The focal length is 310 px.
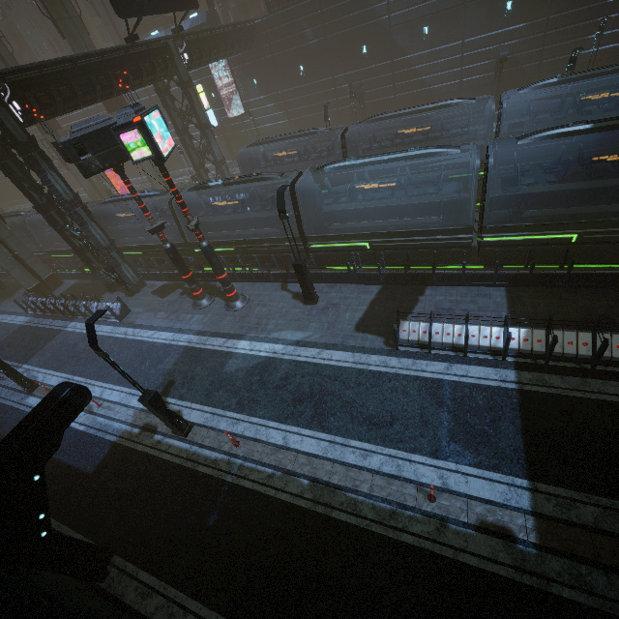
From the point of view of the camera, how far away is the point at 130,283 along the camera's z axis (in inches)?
813

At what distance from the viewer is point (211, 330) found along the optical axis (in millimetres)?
16141

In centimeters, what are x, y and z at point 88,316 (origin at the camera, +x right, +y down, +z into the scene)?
(-1460, 48, 2045)

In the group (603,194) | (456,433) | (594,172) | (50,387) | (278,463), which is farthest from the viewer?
(50,387)

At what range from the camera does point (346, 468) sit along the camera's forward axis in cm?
946

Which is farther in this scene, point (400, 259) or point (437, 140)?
point (437, 140)

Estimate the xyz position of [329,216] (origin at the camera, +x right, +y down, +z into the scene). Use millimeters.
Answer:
(1166, -5489, 18203)

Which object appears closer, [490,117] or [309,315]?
[309,315]

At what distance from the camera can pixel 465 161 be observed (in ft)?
64.4

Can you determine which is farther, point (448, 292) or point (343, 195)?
point (343, 195)

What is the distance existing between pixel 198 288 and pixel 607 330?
17985mm

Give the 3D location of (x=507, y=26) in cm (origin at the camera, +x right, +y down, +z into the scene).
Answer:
(1631, -2332, 2552)

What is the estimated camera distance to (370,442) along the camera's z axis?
9859 mm

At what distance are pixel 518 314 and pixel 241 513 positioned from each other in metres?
12.0

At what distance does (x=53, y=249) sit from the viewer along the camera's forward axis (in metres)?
26.4

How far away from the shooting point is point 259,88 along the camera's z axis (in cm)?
3475

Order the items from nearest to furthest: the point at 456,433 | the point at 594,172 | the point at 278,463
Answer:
the point at 456,433 → the point at 278,463 → the point at 594,172

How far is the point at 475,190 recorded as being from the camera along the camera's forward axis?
12.4 m

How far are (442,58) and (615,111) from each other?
1935cm

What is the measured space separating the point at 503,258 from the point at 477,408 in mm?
7691

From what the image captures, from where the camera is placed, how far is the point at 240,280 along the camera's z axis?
18.8 metres

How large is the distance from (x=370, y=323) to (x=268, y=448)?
258 inches

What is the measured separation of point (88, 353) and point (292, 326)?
12109mm
